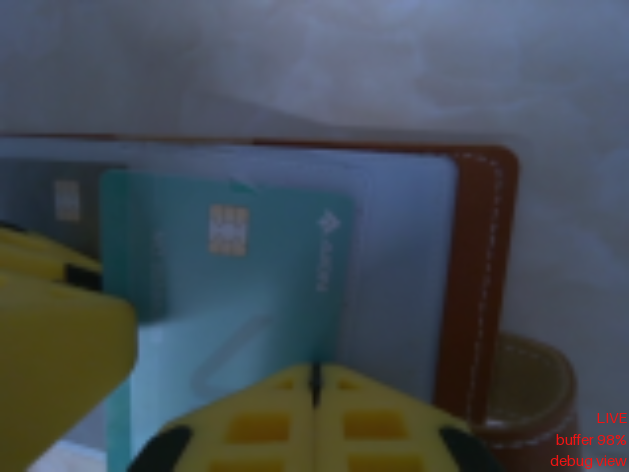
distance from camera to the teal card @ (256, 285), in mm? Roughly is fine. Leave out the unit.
89

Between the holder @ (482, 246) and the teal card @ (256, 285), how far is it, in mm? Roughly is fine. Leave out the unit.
50

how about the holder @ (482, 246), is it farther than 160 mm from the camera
No

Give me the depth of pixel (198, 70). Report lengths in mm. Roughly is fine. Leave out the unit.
100

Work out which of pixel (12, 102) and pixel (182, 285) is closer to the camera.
pixel (182, 285)

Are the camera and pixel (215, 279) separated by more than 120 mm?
No

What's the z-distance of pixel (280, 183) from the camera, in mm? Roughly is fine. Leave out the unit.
87

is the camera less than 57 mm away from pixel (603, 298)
No

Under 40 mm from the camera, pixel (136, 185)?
No

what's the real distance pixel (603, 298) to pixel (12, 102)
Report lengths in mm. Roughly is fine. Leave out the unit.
172

